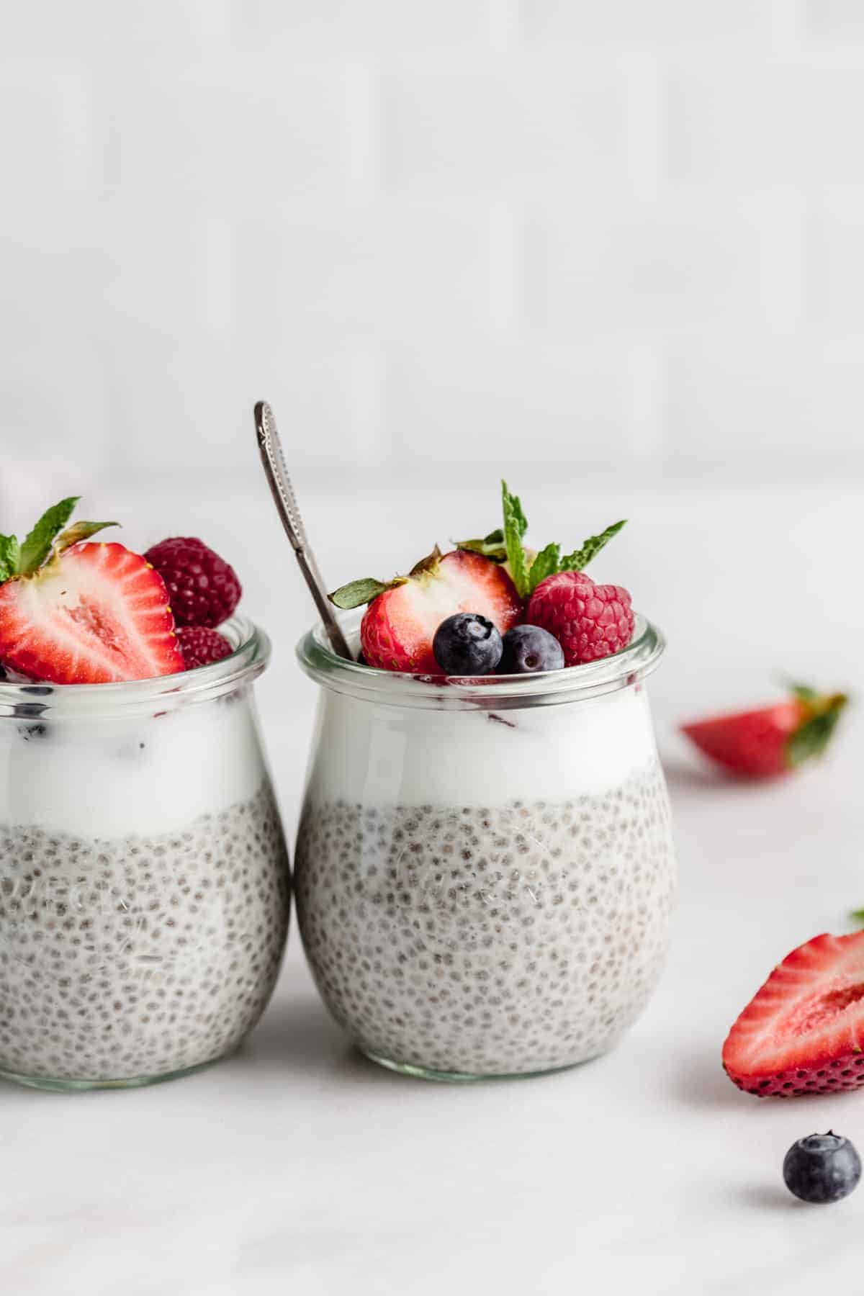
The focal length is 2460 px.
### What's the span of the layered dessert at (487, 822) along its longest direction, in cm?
11.4

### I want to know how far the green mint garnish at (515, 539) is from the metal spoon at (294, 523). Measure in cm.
4.7

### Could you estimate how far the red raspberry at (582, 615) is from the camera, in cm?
50.3

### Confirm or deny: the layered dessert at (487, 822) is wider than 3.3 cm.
Yes.

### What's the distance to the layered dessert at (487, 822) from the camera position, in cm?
50.8

